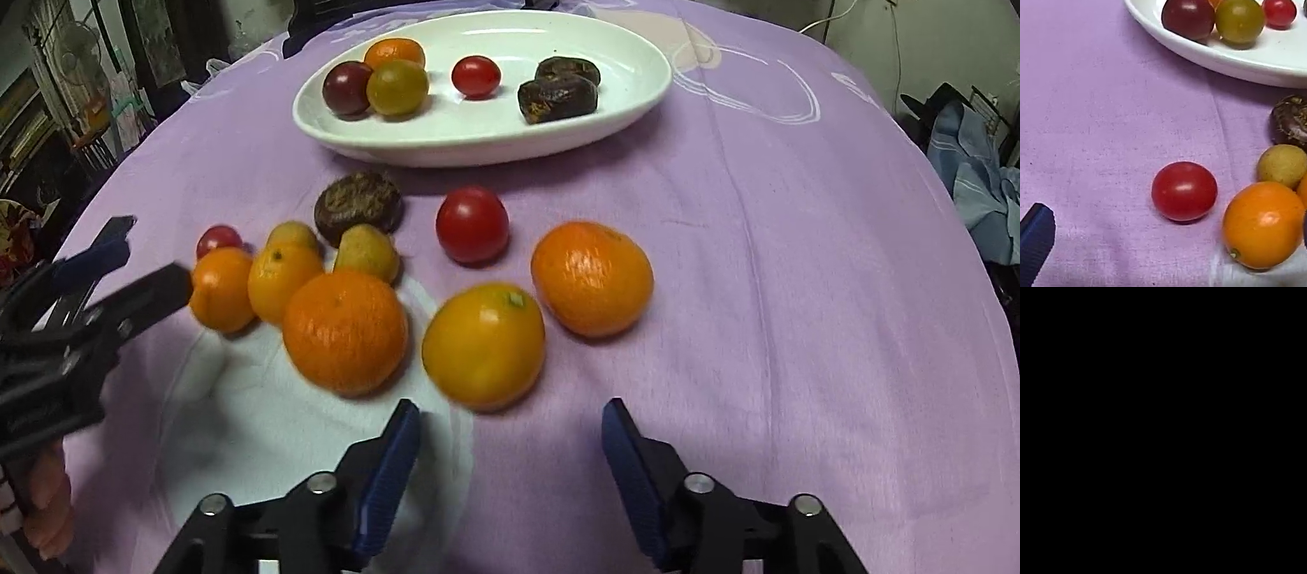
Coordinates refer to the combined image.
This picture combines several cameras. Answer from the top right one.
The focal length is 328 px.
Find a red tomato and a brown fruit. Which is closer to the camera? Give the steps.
Red tomato: pixel (1184, 191), depth: about 14.3 cm
Brown fruit: pixel (1303, 127), depth: about 17.2 cm
Depths: 14.3 < 17.2
Answer: red tomato
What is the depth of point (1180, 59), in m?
0.240
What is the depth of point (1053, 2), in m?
0.299
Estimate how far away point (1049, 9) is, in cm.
28.9
